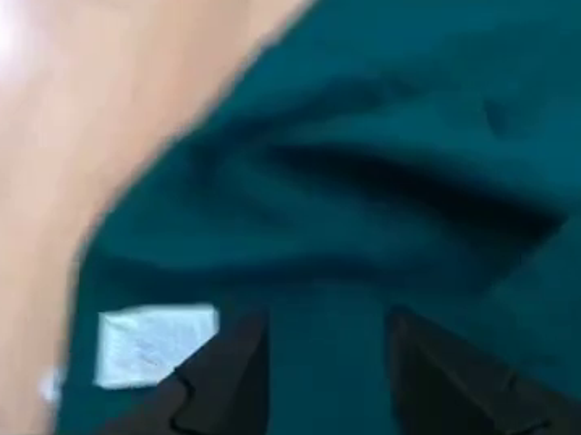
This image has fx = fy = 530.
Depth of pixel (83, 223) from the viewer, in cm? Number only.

20.8

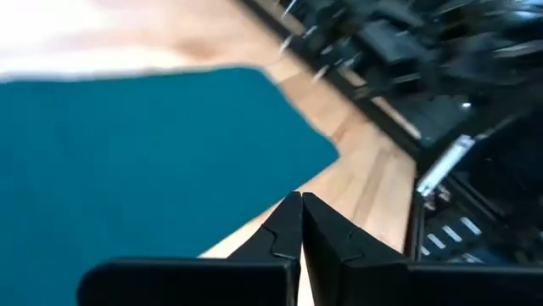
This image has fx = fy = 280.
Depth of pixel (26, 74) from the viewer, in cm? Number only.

26.8

